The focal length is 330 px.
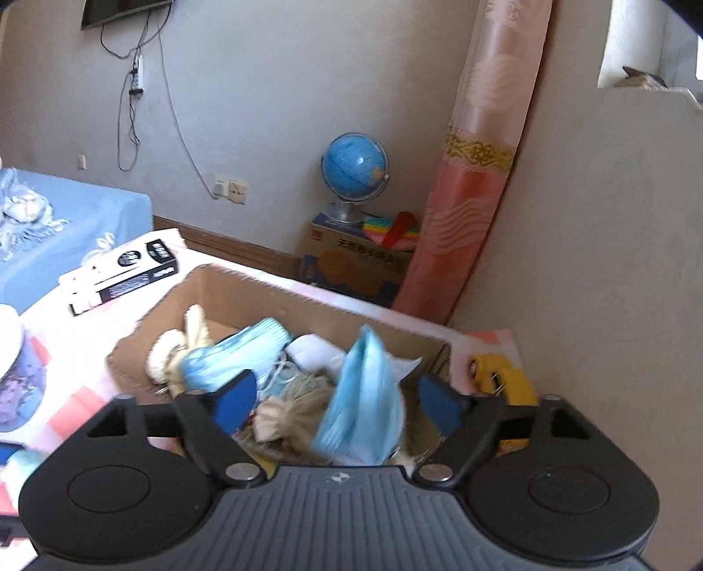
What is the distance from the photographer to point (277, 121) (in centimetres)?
103.5

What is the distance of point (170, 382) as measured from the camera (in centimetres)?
21.6

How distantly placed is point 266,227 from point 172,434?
1.29m

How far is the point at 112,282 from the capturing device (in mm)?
308

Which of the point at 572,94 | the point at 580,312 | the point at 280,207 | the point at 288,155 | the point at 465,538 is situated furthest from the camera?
the point at 280,207

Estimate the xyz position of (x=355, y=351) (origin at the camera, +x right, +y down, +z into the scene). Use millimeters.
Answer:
(8, 31, 201)

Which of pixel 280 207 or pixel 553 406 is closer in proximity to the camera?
pixel 553 406

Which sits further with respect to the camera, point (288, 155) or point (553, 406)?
point (288, 155)

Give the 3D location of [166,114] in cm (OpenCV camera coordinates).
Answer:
(-75.4, -79.8, 108.9)

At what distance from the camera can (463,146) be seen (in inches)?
22.73

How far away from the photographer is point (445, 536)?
39 mm

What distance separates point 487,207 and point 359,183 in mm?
397

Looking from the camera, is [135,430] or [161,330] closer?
[135,430]

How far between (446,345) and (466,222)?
0.51m

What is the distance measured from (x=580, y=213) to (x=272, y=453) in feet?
1.29

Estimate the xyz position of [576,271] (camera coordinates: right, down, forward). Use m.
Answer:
(0.255, -0.032, 0.290)

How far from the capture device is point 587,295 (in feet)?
0.85

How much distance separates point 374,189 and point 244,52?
0.73 meters

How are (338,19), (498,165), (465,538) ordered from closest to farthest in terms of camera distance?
1. (465,538)
2. (498,165)
3. (338,19)

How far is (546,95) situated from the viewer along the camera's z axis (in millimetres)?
448

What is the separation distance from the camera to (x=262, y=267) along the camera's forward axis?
4.431ft

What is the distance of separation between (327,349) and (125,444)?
22.1 centimetres

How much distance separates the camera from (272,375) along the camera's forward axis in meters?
0.25
